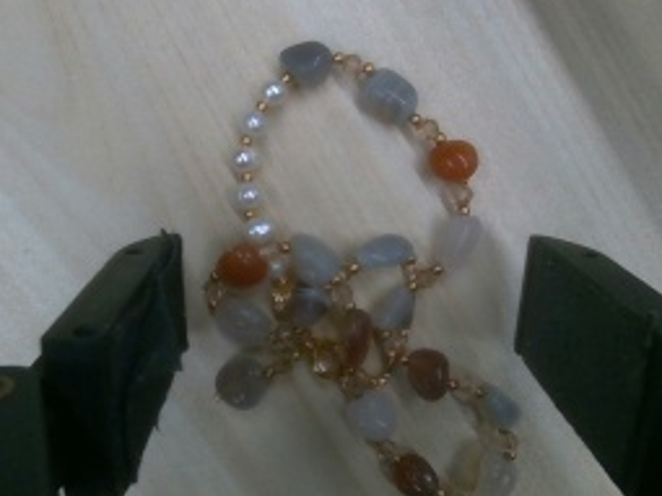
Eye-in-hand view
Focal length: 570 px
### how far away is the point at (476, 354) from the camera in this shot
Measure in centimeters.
approximately 11.4 cm

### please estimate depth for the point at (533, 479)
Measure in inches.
approximately 4.6 in

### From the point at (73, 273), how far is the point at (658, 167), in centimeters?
approximately 11.7 cm

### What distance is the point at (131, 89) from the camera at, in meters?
approximately 0.105 m

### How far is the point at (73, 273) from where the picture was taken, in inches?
approximately 4.2 in

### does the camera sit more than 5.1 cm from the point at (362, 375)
yes

